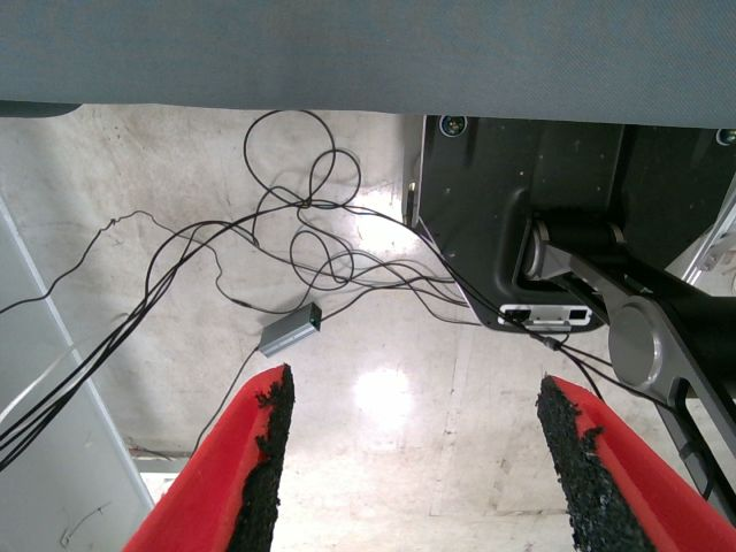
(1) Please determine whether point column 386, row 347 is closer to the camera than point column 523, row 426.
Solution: yes
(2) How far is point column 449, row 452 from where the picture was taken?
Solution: 6.2 feet
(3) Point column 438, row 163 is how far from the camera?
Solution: 2.8 feet
